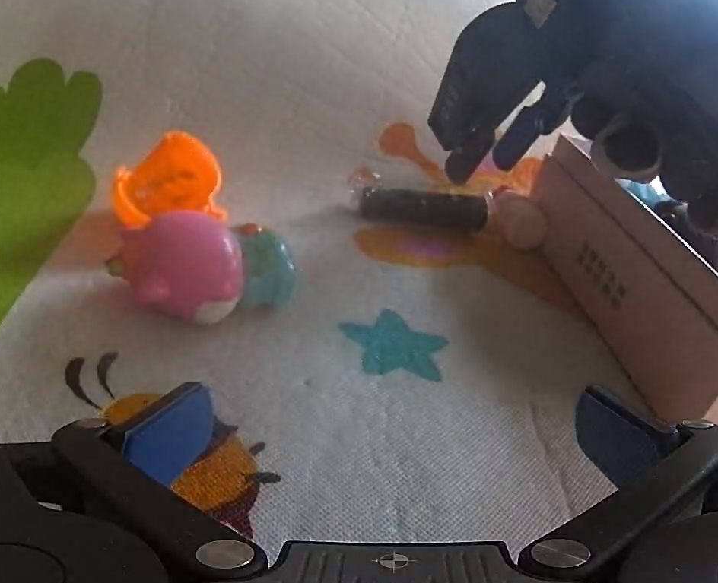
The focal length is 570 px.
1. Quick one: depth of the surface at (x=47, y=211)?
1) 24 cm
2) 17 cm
1
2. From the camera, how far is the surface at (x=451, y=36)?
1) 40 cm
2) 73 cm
1
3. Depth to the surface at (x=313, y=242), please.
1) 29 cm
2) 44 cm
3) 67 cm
1
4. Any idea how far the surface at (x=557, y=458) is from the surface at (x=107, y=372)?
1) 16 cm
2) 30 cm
1
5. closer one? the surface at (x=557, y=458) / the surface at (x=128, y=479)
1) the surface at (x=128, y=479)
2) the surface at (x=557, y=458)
1
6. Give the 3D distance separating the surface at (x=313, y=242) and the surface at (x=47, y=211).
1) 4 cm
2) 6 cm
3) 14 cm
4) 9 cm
3
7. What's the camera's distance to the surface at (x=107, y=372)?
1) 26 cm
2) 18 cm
2
